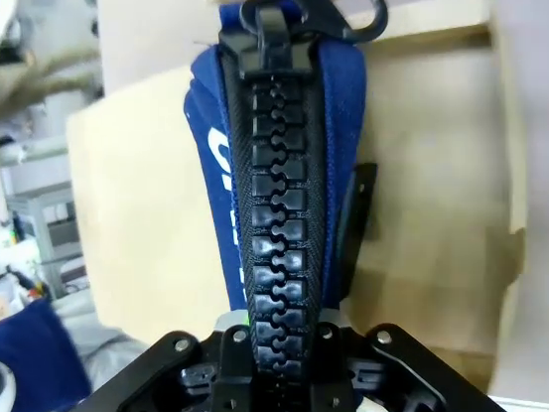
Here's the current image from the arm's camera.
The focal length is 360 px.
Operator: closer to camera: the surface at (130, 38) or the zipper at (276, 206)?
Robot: the zipper at (276, 206)
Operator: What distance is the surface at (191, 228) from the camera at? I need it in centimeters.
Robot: approximately 26.6 centimeters
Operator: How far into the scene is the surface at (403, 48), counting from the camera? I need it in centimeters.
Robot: approximately 22.4 centimeters
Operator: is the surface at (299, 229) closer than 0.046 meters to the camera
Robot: no
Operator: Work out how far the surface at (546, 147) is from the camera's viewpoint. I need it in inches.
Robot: approximately 7.2 inches
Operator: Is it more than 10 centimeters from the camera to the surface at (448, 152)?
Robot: yes
